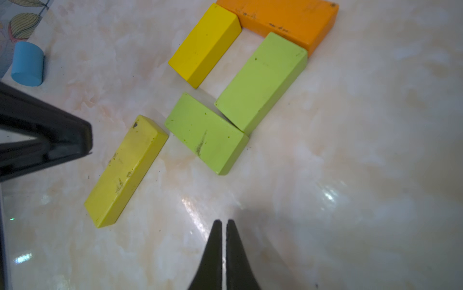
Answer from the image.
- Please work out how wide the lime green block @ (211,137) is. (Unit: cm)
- 2.9 centimeters.
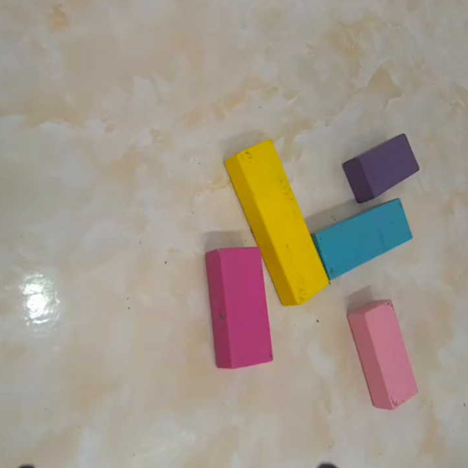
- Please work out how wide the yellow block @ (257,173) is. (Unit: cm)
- 3.3 centimeters.
